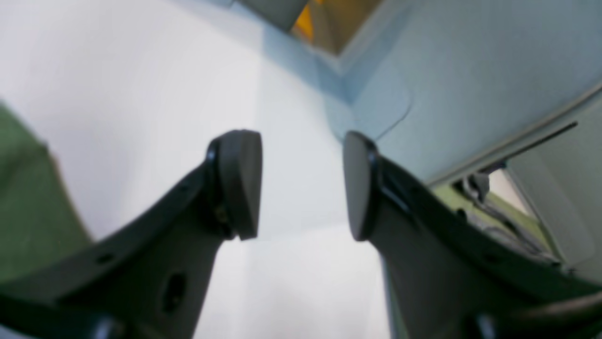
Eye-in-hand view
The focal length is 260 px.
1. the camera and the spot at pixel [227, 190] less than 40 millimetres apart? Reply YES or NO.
NO.
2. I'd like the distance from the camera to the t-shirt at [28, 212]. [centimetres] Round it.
13 centimetres.
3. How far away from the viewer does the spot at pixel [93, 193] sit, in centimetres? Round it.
15 centimetres.
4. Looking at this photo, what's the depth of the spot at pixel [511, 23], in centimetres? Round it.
27 centimetres.
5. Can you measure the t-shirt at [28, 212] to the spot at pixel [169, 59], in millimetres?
181 millimetres.
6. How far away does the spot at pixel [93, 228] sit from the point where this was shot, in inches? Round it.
6 inches.
